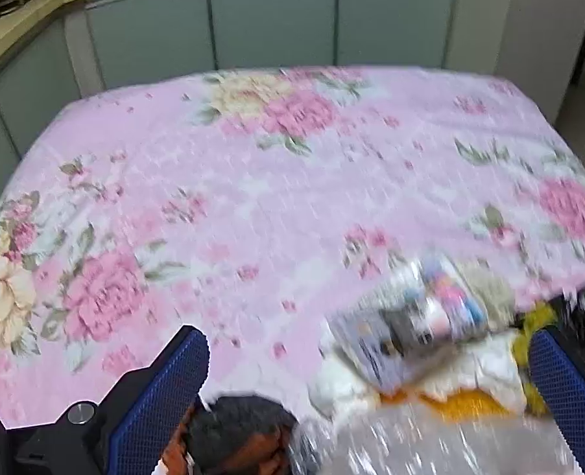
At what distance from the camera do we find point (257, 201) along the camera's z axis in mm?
338

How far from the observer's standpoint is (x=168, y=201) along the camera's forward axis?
0.345m

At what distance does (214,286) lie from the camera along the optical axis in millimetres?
285

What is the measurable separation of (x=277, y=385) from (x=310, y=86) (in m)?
0.346

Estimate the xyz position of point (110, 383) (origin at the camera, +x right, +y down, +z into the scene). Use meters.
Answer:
(-0.126, 0.097, 0.237)

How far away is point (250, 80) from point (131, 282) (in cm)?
29.8

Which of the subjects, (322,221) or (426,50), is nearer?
(322,221)

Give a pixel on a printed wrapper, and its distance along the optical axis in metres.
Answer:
(412, 323), 0.171 metres

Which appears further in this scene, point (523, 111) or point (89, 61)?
point (89, 61)

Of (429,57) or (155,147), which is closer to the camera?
(155,147)

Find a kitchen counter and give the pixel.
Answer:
(40, 8)

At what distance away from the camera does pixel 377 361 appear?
0.178 metres

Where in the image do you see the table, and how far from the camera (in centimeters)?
(539, 234), 29.0 centimeters

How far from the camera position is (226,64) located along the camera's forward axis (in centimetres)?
109.3

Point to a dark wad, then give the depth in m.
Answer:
(244, 452), 0.159 m

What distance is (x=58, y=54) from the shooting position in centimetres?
88.3

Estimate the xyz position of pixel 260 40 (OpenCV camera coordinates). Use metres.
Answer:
(-0.110, -0.560, 1.052)

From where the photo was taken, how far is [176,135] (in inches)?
15.90

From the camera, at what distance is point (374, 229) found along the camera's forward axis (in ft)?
1.022

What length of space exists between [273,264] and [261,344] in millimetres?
65

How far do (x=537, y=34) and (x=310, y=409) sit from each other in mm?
1107
